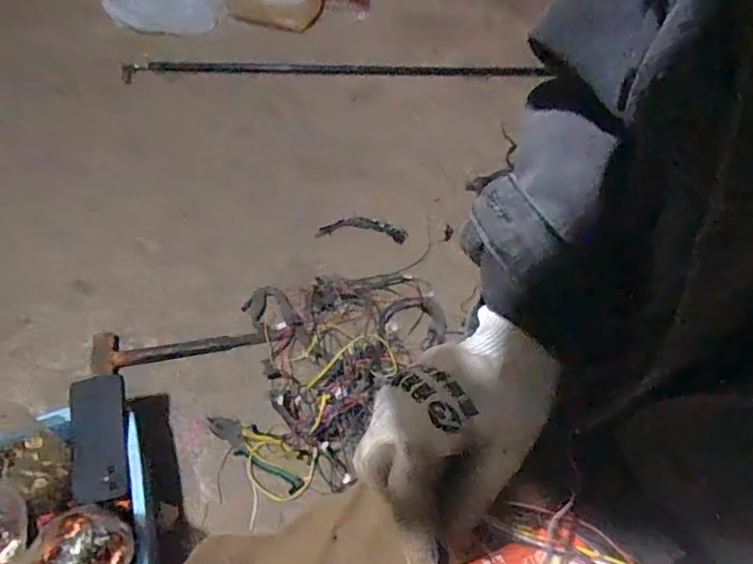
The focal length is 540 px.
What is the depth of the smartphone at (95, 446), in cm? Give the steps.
Edges: (95, 376), (101, 502)
True span across the line of sight ≈ 16.7 cm
Apparent span = √((101 − 95)² + (502 − 376)²) = 126 px
Depth = focal length × true span / apparent span = 540 × 16.7 / 126 = 71.6 cm
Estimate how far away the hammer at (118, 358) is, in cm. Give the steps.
Edges: (90, 355), (284, 337)
True span across the line of sight ≈ 35.0 cm
Apparent span = √((284 − 90)² + (355 − 337)²) = 195 px
Depth = focal length × true span / apparent span = 540 × 35.0 / 195 = 96.9 cm
